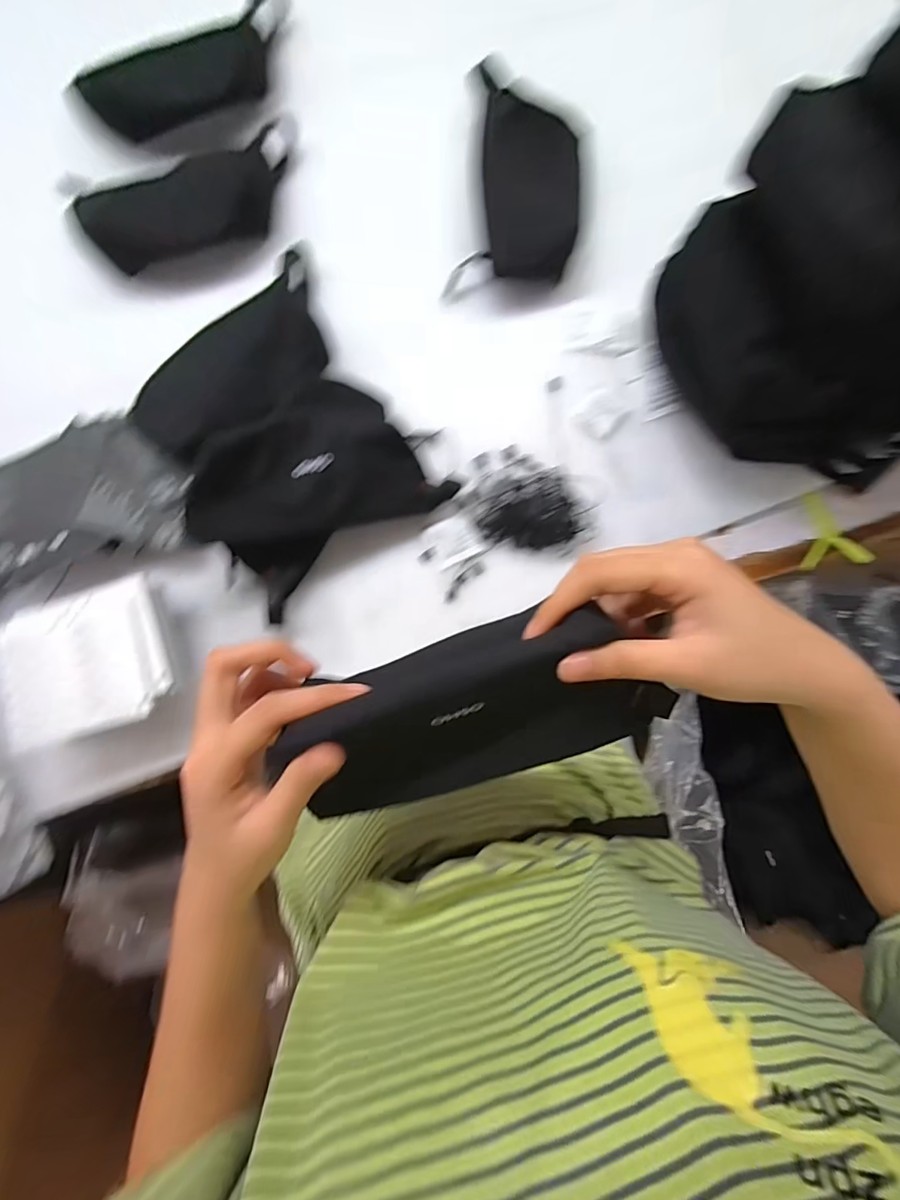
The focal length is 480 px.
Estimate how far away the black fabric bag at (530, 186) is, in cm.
44.9
